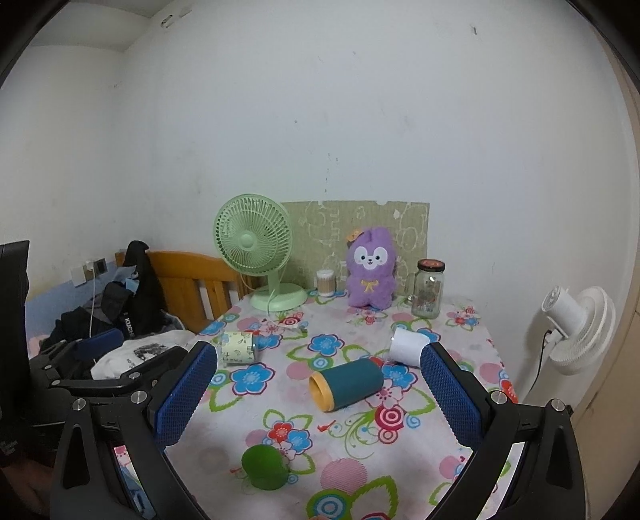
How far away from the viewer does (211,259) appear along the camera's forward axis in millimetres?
852

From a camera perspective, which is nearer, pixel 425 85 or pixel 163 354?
pixel 163 354

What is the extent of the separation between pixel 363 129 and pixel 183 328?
3.517 feet

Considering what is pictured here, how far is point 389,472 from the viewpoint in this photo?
0.226 m

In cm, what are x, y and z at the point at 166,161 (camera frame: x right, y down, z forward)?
(-63.9, -47.4, 81.5)

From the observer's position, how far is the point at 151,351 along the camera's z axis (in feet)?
1.947

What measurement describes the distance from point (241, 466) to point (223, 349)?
9.02 inches

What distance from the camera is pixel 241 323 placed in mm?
621

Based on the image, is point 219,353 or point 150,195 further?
point 150,195

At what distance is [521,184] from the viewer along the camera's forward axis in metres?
0.511

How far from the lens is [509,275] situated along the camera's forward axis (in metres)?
0.606

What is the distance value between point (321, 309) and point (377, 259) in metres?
0.205

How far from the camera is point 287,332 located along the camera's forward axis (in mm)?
574

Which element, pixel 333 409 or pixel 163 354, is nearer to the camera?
pixel 163 354

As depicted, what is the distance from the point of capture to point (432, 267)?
1.788 ft

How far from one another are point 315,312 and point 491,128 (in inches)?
29.83

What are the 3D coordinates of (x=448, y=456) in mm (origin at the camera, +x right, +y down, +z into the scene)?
(176, 247, 227)

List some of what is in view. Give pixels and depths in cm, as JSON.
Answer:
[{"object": "pale yellow patterned cup", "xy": [237, 347], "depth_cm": 43.3}, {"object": "white cup", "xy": [409, 347], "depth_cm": 40.3}]
